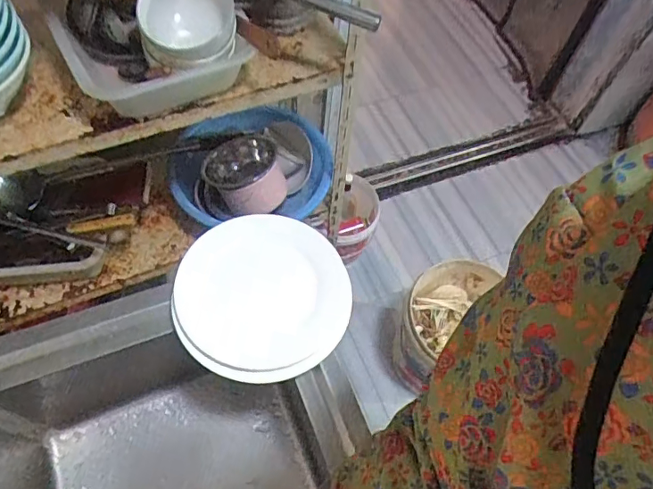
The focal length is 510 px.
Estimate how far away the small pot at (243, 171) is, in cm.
102.5
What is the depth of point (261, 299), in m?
0.70
